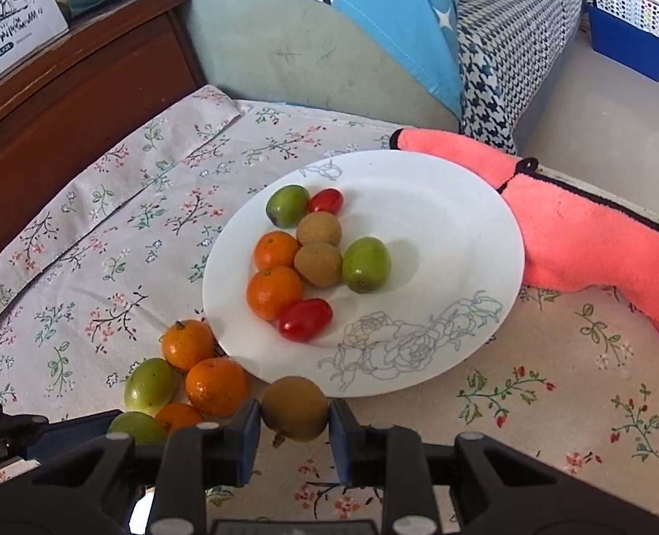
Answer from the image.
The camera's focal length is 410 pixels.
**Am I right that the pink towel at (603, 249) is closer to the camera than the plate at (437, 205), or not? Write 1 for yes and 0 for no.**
1

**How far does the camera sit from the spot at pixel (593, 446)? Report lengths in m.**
0.17 m.

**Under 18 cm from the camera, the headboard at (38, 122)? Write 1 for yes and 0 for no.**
0

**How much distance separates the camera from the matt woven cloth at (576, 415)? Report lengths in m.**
0.18 m.

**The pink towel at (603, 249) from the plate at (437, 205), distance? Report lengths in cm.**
12 cm.

